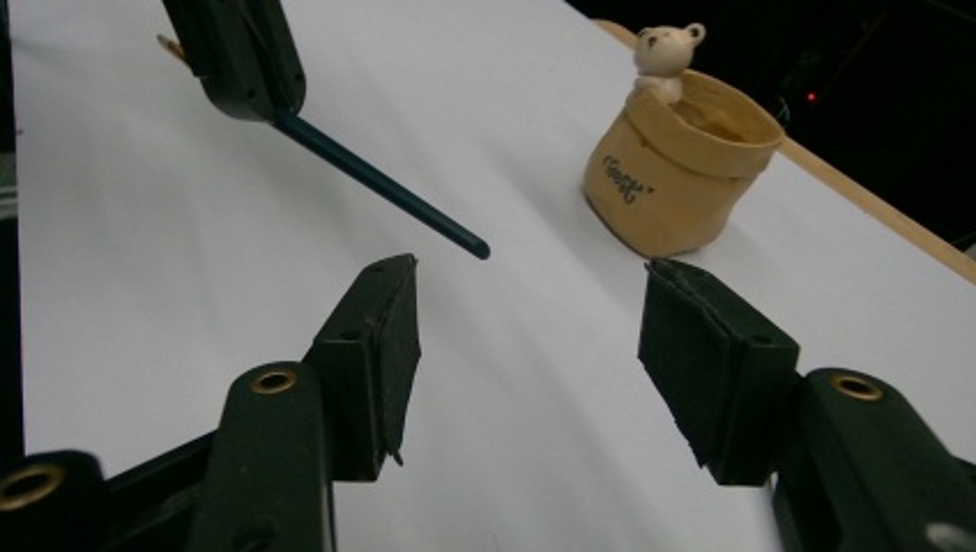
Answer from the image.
Q1. Tell me how wide the tan pouch-like cup is.
Options: 0.04m | 0.01m | 0.02m | 0.07m
A1. 0.07m

Q2. Find the depth of the tan pouch-like cup.
Options: 0.42m | 0.07m | 0.13m | 0.23m
A2. 0.23m

